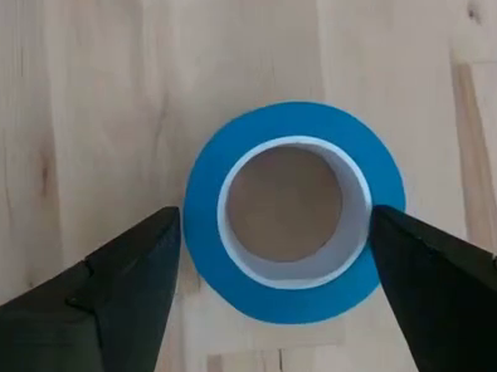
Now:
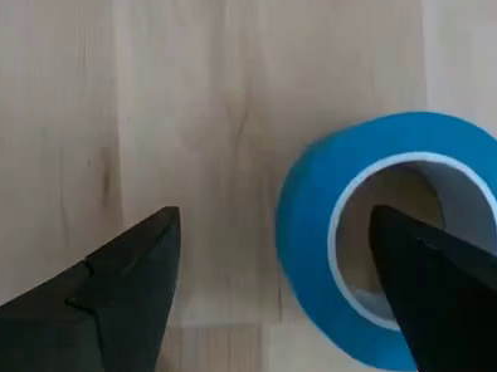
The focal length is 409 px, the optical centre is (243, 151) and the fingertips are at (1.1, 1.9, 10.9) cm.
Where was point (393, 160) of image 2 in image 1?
[273, 143]
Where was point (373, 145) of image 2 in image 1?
[255, 131]
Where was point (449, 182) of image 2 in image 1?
[333, 163]
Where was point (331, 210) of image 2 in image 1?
[220, 186]
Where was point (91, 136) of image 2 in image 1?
[30, 135]
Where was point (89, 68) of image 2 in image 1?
[27, 77]
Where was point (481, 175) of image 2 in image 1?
[350, 155]
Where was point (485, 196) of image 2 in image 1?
[354, 173]
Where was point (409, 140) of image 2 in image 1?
[287, 126]
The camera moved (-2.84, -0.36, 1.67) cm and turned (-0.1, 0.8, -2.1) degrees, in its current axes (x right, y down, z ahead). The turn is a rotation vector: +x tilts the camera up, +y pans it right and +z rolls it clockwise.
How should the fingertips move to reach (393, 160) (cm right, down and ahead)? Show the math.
Match in image 1: (273, 143)
Lens distortion: small
Corrected for the turn = (273, 143) rotated by (0.1, -0.8, 2.1) degrees = (268, 143)
Disparity in x = 268 - 393 = -125 px
Pixels from centre = 268 - 243 = 25 px
Depth = (focal length * move right - pixels from centre * move ahead) / disparity = (409 * (-2.84) - 25 * 1.67) / (-125) = (-1161.56 - 41.75) / (-125) = -1203.31 / (-125) = 9.6 cm
Right of the camera = (x - centre x) * depth / focal length = (393 - 243) * 9.6 / 409 = 3.5 cm
Down from the camera = (y - centre y) * depth / focal length = (160 - 151) * 9.6 / 409 = 0.2 cm
From the fingertips = (right, down, depth) - fingertips = (3.5, 0.2, 9.6) - (1.1, 1.9, 10.9) = (2.4, -1.7, -1.3) cm
Between the fingers? no
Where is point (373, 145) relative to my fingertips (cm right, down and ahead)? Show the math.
Match in image 1: (255, 131)
Lens distortion: small
Corrected for the turn = (255, 131) rotated by (0.1, -0.8, 2.1) degrees = (250, 131)
Disparity in x = 250 - 373 = -123 px
Pixels from centre = 250 - 243 = 7 px
Depth = (focal length * move right - pixels from centre * move ahead) / disparity = (409 * (-2.84) - 7 * 1.67) / (-123) = (-1161.56 - 11.69) / (-123) = -1173.25 / (-123) = 9.5 cm
Right of the camera = (x - centre x) * depth / focal length = (373 - 243) * 9.5 / 409 = 3.0 cm
Down from the camera = (y - centre y) * depth / focal length = (145 - 151) * 9.5 / 409 = -0.1 cm
From the fingertips = (right, down, depth) - fingertips = (3.0, -0.1, 9.5) - (1.1, 1.9, 10.9) = (1.9, -2.0, -1.4) cm
Between the fingers? no
